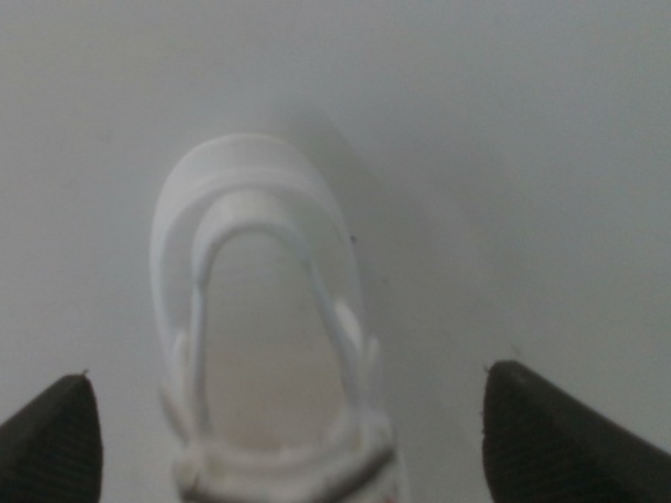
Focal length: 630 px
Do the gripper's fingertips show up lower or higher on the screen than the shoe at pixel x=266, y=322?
lower
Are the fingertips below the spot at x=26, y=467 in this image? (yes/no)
no
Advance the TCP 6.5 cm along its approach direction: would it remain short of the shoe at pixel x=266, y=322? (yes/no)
no
